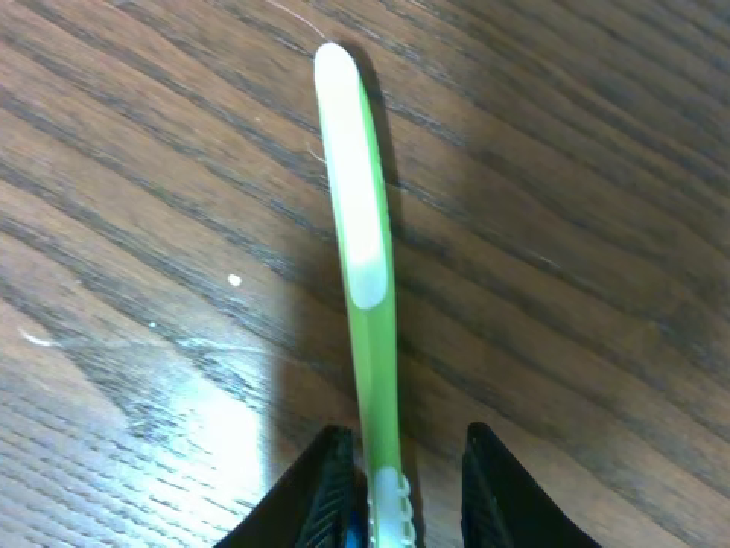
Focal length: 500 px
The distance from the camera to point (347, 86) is 9 centimeters.
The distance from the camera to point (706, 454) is 10 centimeters.
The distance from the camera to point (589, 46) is 10 centimeters.
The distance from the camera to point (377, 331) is 10 centimeters.
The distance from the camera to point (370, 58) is 10 centimeters.
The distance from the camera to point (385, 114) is 10 centimeters.
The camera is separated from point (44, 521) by 11 centimeters.
